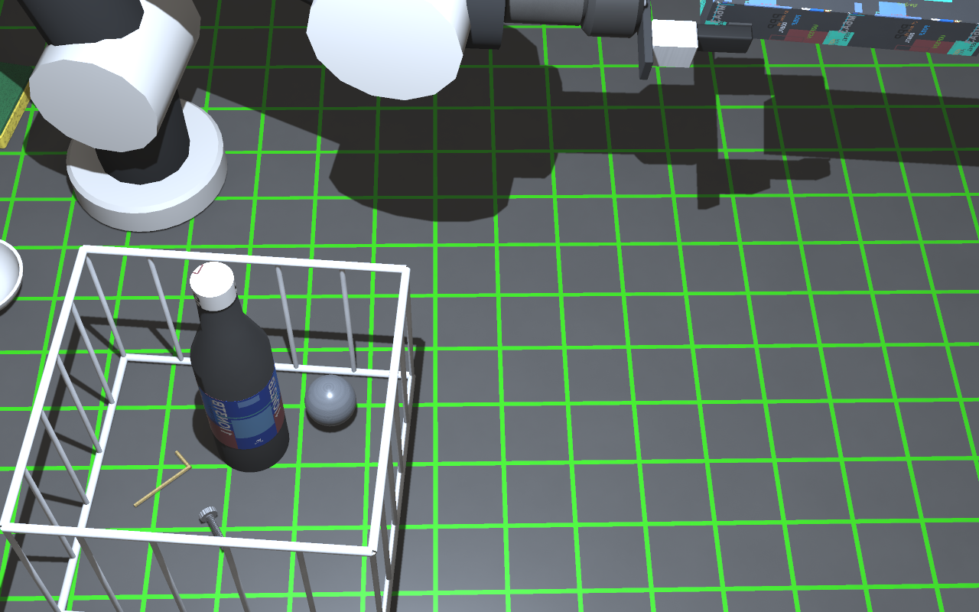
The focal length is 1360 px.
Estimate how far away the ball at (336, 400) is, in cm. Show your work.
Physical size ~ 4.2 cm
Edges: (304, 400), (356, 400)
Apparent size = 356 - 304 = 52 px
Depth = focal length * physical size / apparent size = 1360 * 4.2 / 52 = 109.8 cm
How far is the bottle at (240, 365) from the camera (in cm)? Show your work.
Physical size ~ 5.8 cm
Edges: (195, 375), (273, 358)
Apparent size = sqrt((273 - 195)**2 + (375 - 358)**2) = 80 px
Depth = focal length * physical size / apparent size = 1360 * 5.8 / 80 = 98.6 cm
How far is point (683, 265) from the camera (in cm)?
124.3
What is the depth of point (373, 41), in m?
0.934
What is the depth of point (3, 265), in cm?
121.7
